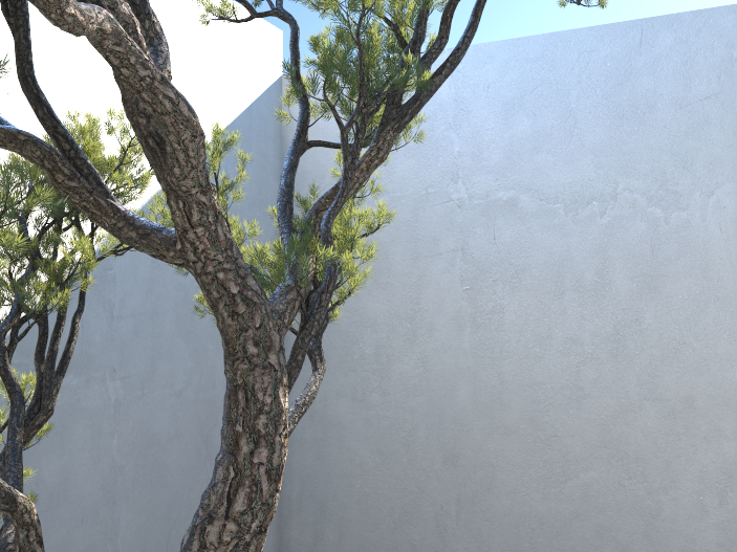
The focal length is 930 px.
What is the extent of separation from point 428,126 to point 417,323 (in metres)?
1.03

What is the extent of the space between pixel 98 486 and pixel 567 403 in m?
2.14

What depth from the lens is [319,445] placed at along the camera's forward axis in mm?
4965

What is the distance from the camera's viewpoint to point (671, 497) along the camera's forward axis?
4.12 m

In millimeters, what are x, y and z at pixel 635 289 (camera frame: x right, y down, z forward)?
(1253, 63, 4285)

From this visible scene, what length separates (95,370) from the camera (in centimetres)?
387

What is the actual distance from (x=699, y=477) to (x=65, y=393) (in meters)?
2.74

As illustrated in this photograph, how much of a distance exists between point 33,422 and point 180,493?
2.06 metres

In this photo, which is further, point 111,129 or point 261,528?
point 111,129

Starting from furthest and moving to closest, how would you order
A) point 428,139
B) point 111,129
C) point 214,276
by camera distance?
point 428,139
point 111,129
point 214,276

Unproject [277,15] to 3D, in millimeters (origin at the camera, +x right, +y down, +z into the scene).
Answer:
(-230, -662, 2398)

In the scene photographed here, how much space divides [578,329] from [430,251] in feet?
2.87

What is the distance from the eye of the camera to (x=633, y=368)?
425cm

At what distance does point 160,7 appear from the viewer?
4.37 meters

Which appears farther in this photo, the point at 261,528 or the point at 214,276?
the point at 214,276

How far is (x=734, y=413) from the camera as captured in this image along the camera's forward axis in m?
4.03

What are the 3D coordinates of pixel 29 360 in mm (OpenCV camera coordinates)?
(-1274, 322, 3564)

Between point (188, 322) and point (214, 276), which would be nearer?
point (214, 276)

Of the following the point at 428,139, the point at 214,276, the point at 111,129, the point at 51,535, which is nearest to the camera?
the point at 214,276

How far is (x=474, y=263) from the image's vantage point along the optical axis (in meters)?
4.66

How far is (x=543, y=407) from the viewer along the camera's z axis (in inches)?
174

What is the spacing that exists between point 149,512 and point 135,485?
0.52 ft

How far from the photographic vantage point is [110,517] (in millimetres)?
3891
